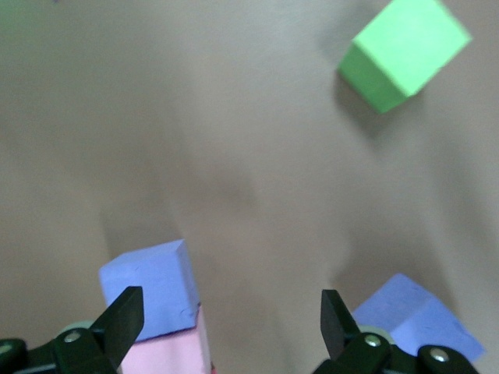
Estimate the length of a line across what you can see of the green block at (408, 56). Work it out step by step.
True size: about 5.9 cm
Edges: (373, 20), (430, 79)
Size in the image = sqrt((430 - 373)^2 + (79 - 20)^2) = 82 px
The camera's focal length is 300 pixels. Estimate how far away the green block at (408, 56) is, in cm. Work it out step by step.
Distance from the camera = focal length * true size / size in the image = 300 * 5.9 / 82 = 21.6 cm
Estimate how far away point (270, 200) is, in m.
0.283
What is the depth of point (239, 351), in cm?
28.9
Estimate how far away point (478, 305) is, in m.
0.279
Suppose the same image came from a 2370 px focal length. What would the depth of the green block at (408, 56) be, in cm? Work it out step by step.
Distance from the camera = focal length * true size / size in the image = 2370 * 5.9 / 82 = 170.5 cm
